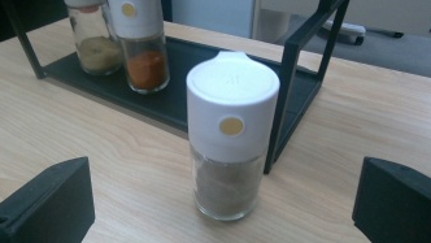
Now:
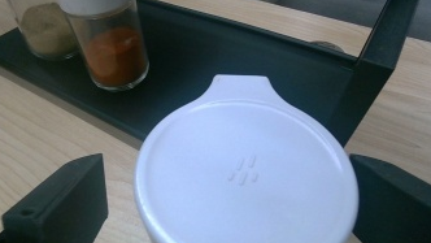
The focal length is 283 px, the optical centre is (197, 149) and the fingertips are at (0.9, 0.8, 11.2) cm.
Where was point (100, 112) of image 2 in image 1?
[135, 105]
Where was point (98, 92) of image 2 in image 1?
[131, 95]
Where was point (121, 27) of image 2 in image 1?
[153, 51]
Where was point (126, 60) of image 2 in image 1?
[155, 70]
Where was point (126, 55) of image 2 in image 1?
[155, 67]
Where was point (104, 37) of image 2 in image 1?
[141, 55]
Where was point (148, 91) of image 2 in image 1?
[167, 95]
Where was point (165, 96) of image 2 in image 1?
[181, 97]
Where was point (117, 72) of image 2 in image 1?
[148, 78]
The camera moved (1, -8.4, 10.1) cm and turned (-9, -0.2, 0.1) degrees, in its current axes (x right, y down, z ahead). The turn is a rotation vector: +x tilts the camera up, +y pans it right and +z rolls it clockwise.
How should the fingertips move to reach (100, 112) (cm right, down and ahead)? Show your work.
Match in image 1: (135, 105)
Lens distortion: small
Corrected for the turn = (135, 105) rotated by (9, 0.2, -0.1) degrees = (134, 58)
Shift in y = 58 − 112 = -54 px
Pixels from centre = 58 − 149 = -91 px
Depth = (focal length × move down − pixels from centre × move ahead) ÷ shift = (283 × (-8.4) − (-91) × 10.1) ÷ (-54) = (-2377.2 − (-919.1)) ÷ (-54) = -1458.1 ÷ (-54) = 27.0 cm
Right of the camera = (x − centre x) × depth ÷ focal length = (100 − 197) × 27.0 ÷ 283 = -9.3 cm
Down from the camera = (y − centre y) × depth ÷ focal length = (112 − 149) × 27.0 ÷ 283 = -3.5 cm
Offset = (right, down, depth) − fingertips = (-9.3, -3.5, 27.0) − (0.9, 0.8, 11.2) = (-10.2, -4.3, 15.8) cm
Between the fingers? no
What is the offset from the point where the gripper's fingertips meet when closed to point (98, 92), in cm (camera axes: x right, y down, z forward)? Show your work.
Match in image 1: (131, 95)
Lens distortion: small
Corrected for the turn = (131, 95) rotated by (9, 0.2, -0.1) degrees = (129, 47)
Shift in y = 47 − 92 = -45 px
Pixels from centre = 47 − 149 = -102 px
Depth = (focal length × move down − pixels from centre × move ahead) ÷ shift = (283 × (-8.4) − (-102) × 10.1) ÷ (-45) = (-2377.2 − (-1030.2)) ÷ (-45) = -1347 ÷ (-45) = 29.9 cm
Right of the camera = (x − centre x) × depth ÷ focal length = (98 − 197) × 29.9 ÷ 283 = -10.5 cm
Down from the camera = (y − centre y) × depth ÷ focal length = (92 − 149) × 29.9 ÷ 283 = -6.0 cm
Offset = (right, down, depth) − fingertips = (-10.5, -6.0, 29.9) − (0.9, 0.8, 11.2) = (-11.4, -6.8, 18.7) cm
Between the fingers? no
